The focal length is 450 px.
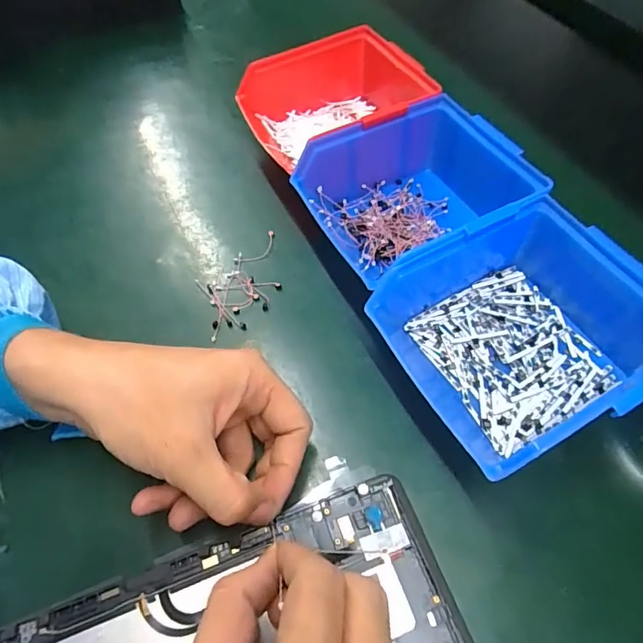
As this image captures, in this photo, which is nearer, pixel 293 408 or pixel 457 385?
pixel 293 408

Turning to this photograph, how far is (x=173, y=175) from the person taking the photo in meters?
0.403

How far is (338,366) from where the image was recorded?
0.991 feet

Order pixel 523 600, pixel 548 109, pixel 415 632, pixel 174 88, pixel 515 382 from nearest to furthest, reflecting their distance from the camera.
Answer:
pixel 415 632 → pixel 523 600 → pixel 515 382 → pixel 174 88 → pixel 548 109

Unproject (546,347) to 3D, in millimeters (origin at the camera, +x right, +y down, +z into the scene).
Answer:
(145, 17, 293)

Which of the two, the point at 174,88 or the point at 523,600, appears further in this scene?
the point at 174,88

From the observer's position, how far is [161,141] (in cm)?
43.0

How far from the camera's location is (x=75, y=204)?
0.385 m

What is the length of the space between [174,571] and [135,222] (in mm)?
268

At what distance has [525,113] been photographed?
0.648 metres

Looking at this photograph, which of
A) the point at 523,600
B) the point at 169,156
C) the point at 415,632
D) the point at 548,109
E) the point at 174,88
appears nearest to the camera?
the point at 415,632

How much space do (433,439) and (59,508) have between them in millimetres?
224

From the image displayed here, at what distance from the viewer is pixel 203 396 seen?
0.214 meters

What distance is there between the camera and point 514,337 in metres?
0.298

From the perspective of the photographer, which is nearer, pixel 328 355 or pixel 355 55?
pixel 328 355

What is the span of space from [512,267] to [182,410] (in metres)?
0.247

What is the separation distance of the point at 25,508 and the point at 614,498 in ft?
1.084

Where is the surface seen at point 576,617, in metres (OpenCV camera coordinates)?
(0.126, 0.146, 0.224)

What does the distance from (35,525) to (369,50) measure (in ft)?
1.450

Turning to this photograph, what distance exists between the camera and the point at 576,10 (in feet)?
1.867

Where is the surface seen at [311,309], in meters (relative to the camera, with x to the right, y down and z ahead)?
(-0.007, -0.009, 0.323)

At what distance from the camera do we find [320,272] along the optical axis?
1.105 ft

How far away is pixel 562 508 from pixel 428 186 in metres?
0.253
